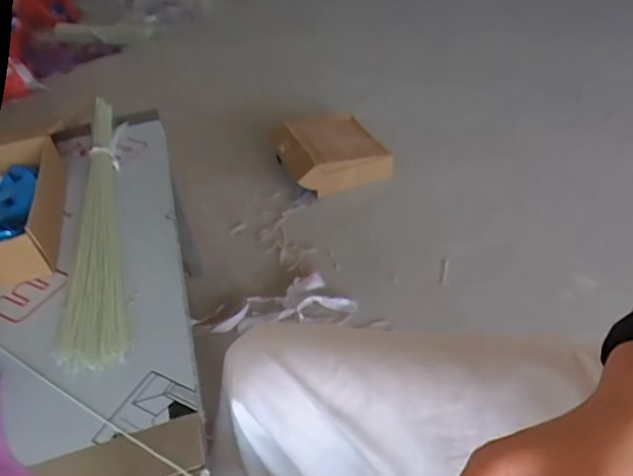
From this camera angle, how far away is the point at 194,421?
1.632 feet

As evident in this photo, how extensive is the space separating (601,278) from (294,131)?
1.116 meters

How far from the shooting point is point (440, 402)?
16.47 inches

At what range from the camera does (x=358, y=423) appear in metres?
0.434

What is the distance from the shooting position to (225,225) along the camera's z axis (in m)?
1.540

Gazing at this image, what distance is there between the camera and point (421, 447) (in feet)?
1.362

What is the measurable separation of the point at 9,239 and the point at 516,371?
0.630 meters

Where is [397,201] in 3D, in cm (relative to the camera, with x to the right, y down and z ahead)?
(29.2, -12.9, 172.3)

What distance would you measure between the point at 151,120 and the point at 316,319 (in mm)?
595

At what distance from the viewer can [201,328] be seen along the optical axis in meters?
1.192

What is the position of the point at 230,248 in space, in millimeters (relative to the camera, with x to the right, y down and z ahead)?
(-259, 31, 1448)

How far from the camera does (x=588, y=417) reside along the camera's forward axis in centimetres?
23.5

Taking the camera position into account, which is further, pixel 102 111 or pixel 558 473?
pixel 102 111

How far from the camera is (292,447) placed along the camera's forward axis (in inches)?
18.73

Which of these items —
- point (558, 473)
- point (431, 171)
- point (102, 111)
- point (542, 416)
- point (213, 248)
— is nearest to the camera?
point (558, 473)

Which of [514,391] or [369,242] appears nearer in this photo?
[514,391]

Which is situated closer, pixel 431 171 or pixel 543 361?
pixel 543 361

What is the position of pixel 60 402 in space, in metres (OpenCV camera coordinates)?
(-0.279, 0.179, 0.522)

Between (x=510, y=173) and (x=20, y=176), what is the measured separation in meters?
1.284

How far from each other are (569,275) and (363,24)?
2.886 ft

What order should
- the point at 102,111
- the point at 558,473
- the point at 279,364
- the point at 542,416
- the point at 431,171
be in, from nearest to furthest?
the point at 558,473 → the point at 542,416 → the point at 279,364 → the point at 102,111 → the point at 431,171

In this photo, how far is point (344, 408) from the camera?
0.440m

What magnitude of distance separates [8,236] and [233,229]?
892 mm
